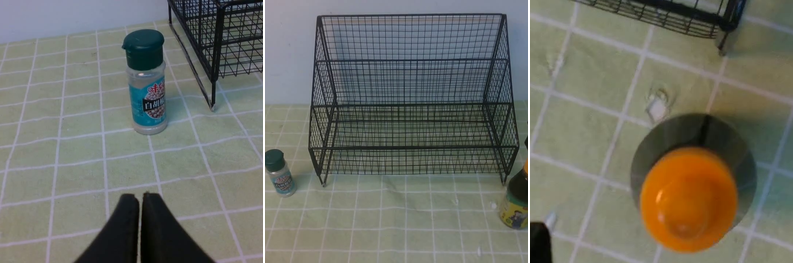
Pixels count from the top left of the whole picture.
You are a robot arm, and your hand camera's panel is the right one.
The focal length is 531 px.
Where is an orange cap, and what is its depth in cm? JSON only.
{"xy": [688, 198], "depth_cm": 18.7}
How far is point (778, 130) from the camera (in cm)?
31.8
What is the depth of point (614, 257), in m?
0.324
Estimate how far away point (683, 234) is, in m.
0.190
